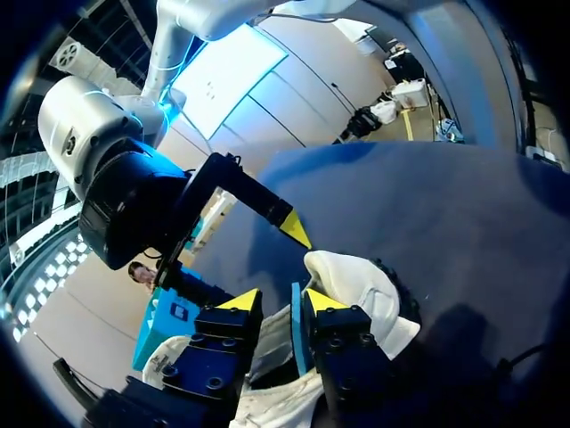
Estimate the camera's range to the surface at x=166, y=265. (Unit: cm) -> 14.3cm.
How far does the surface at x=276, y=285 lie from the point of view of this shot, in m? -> Its depth is about 0.324m.
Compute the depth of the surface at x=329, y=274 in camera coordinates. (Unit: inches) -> Looks like 4.1in.
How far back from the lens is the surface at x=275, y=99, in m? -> Somewhere near 1.805m.
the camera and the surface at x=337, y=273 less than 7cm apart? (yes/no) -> No.
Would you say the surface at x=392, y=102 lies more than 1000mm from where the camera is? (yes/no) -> Yes.
